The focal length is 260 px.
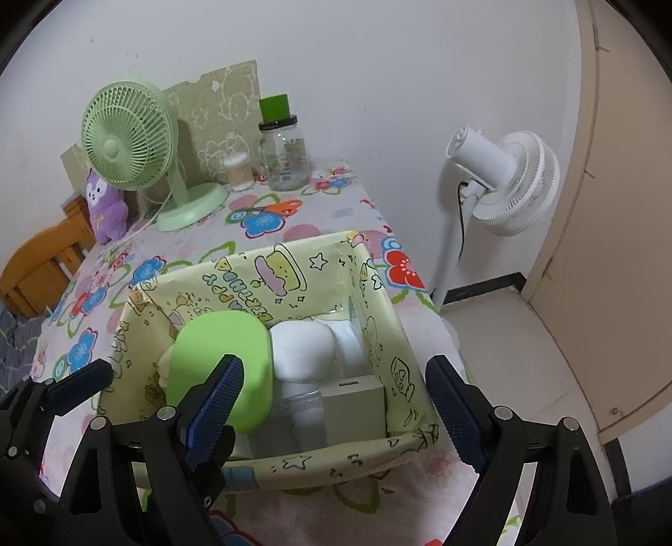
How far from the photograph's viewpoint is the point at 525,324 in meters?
1.012

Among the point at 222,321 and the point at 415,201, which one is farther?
the point at 415,201

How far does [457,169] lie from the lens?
0.681 metres

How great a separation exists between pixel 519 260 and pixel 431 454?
1.233 metres

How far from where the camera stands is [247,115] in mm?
495

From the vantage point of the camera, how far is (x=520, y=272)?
111.4cm

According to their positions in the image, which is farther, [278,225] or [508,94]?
[508,94]

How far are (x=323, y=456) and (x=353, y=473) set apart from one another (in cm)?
1.5

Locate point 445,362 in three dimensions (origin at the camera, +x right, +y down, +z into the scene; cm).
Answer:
(4.6, 3.7, 10.0)

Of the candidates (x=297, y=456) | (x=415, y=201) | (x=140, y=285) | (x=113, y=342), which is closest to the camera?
(x=297, y=456)

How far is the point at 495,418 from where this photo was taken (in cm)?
6.2

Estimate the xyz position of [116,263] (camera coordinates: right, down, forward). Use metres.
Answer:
(-0.449, -0.027, 0.403)

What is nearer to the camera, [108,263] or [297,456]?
[297,456]

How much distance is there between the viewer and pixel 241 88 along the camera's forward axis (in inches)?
17.71

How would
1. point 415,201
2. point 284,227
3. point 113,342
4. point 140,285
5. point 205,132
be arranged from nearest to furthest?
point 113,342, point 140,285, point 284,227, point 205,132, point 415,201

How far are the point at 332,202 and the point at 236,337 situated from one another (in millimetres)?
318

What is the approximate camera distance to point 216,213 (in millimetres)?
466

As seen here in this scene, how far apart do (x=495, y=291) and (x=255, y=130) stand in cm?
126.9

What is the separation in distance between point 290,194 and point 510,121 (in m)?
0.705

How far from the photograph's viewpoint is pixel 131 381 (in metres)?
0.136

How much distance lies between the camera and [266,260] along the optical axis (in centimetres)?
19.2

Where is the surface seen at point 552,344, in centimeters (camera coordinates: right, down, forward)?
(103.2, 31.8, 90.6)

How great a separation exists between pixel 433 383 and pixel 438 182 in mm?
727
